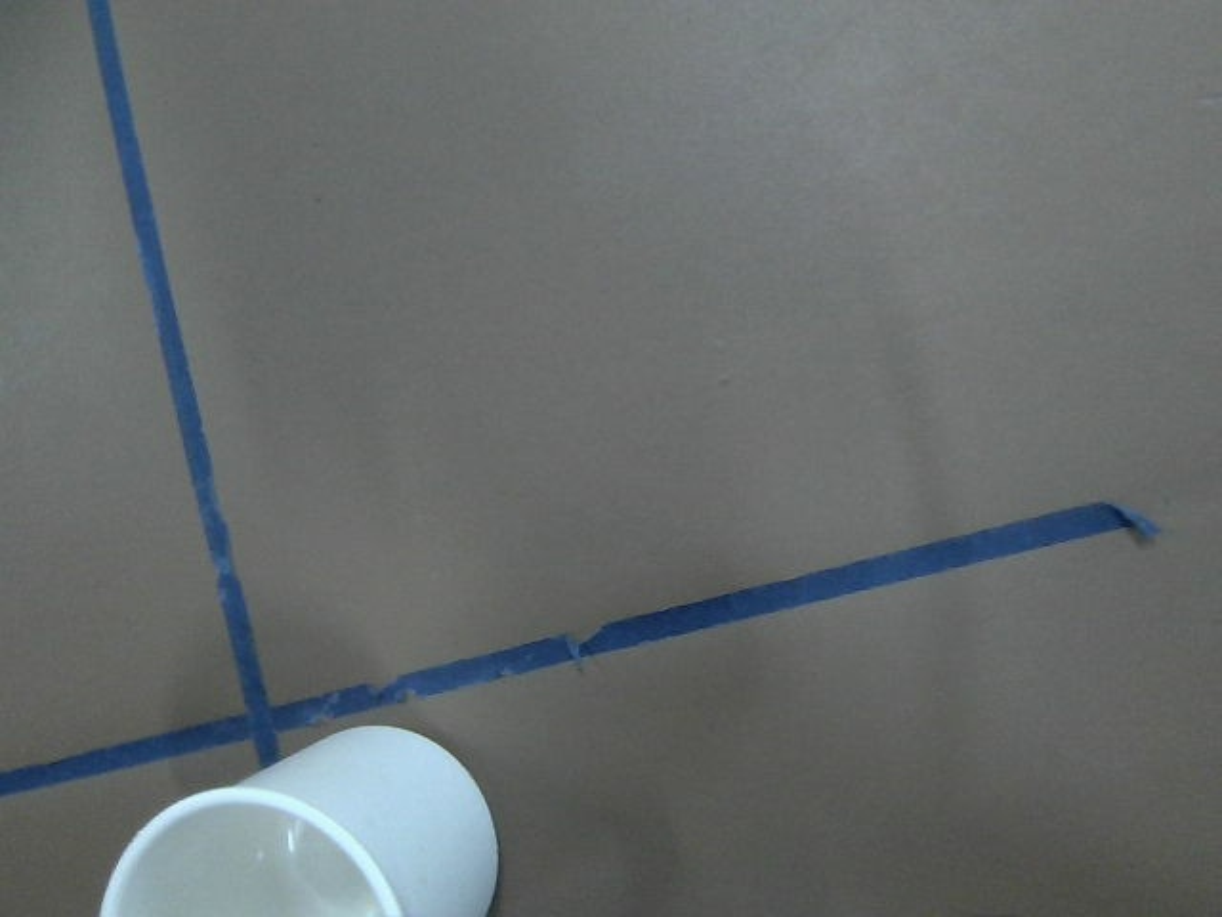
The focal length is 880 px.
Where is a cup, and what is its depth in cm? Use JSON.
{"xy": [367, 826], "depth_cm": 24.4}
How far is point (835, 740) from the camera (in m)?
0.293
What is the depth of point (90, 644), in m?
0.349
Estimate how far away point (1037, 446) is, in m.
0.284
